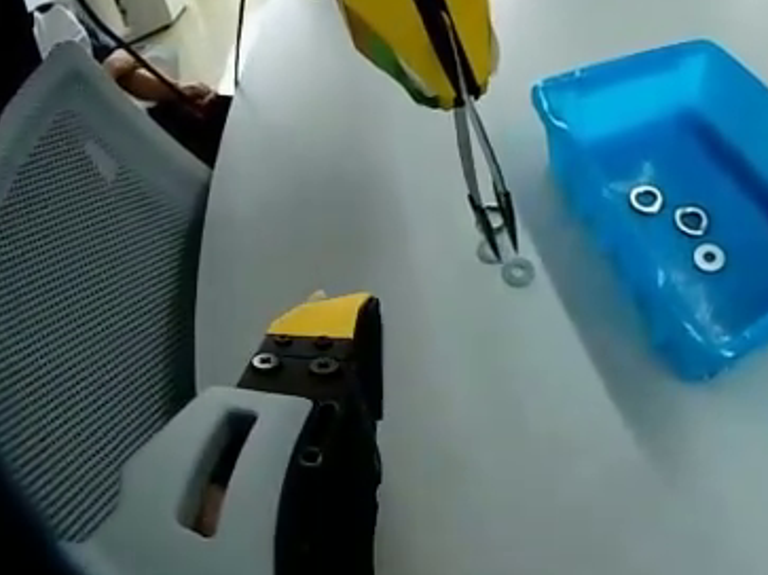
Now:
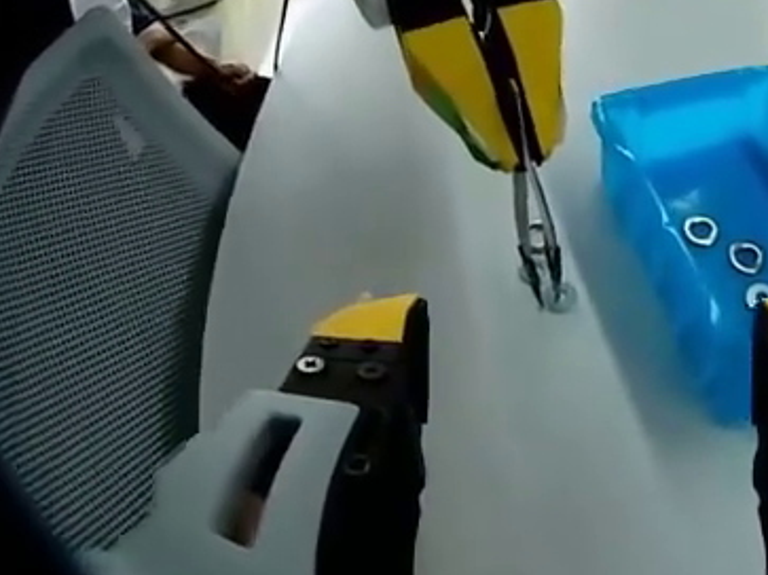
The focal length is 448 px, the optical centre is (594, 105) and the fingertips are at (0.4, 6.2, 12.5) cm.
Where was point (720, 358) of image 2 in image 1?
[667, 316]
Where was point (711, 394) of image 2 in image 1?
[666, 352]
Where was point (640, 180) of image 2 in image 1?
[584, 158]
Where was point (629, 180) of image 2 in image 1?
[574, 158]
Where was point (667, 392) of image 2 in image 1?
[624, 355]
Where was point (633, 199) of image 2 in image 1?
[579, 176]
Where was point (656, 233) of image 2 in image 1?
[604, 205]
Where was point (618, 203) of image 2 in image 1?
[566, 181]
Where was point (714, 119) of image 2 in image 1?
[651, 95]
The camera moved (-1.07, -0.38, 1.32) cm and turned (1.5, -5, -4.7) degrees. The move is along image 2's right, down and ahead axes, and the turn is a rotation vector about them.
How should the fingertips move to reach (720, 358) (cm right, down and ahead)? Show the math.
Match in image 1: (667, 316)
Lens distortion: too large to triangulate
Depth ~ 13.5 cm
Right of the camera ~ 4.4 cm
Down from the camera ~ 8.9 cm
Offset = (right, down, depth) - fingertips = (4.4, 8.9, 13.5) - (0.4, 6.2, 12.5) = (4.0, 2.7, 1.0) cm
Would closing now pinch that exact spot? no
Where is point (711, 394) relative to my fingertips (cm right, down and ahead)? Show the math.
Match in image 1: (666, 352)
Lens distortion: too large to triangulate
Depth ~ 14.6 cm
Right of the camera ~ 4.6 cm
Down from the camera ~ 11.5 cm
Offset = (right, down, depth) - fingertips = (4.6, 11.5, 14.6) - (0.4, 6.2, 12.5) = (4.2, 5.3, 2.1) cm
Would closing now pinch that exact spot? no
